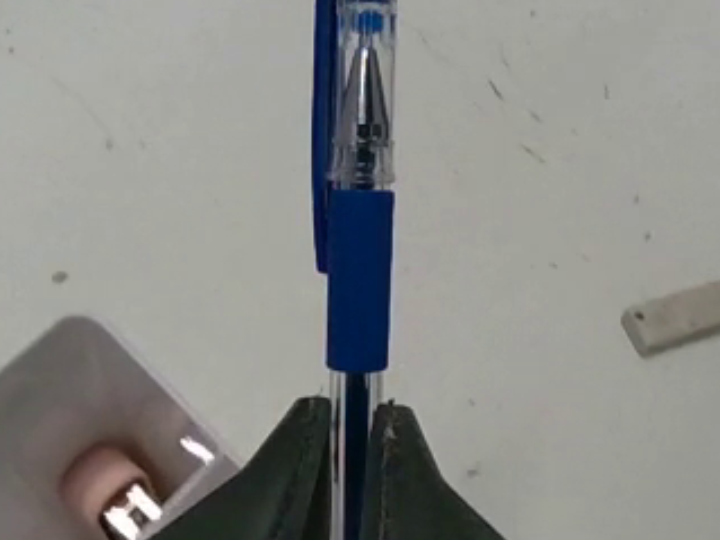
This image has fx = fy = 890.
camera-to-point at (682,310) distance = 15.2 in
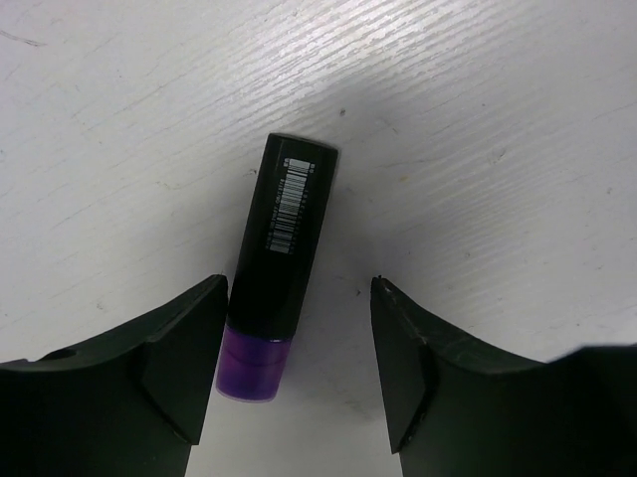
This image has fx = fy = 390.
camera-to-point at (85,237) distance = 6.2 in
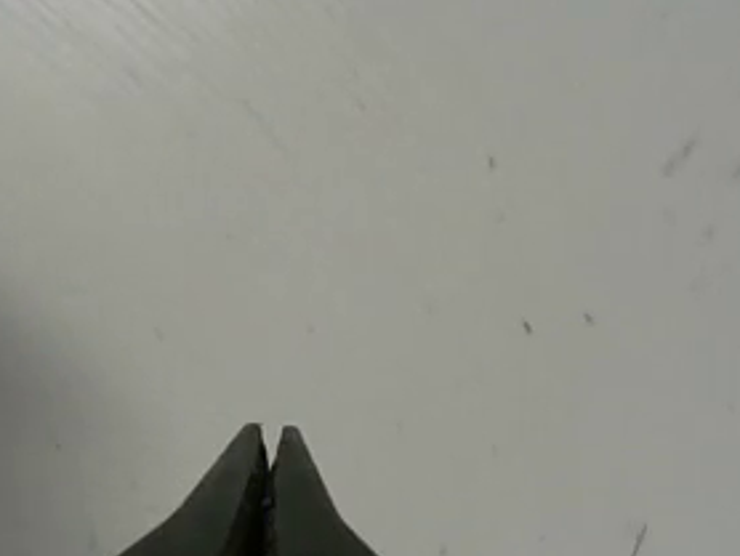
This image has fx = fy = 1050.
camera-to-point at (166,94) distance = 9.8 in
